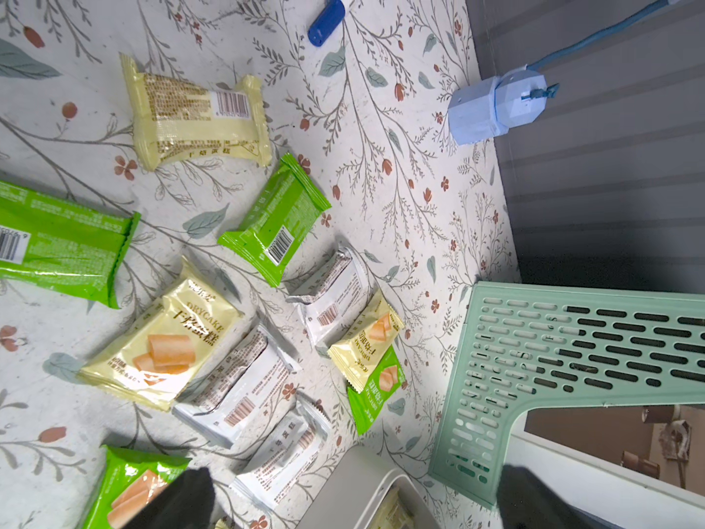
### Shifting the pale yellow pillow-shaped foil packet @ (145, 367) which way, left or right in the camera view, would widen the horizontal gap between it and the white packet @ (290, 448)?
left

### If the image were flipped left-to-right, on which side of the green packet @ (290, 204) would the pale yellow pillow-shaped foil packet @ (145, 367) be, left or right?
right

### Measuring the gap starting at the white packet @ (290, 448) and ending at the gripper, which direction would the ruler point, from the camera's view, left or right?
right

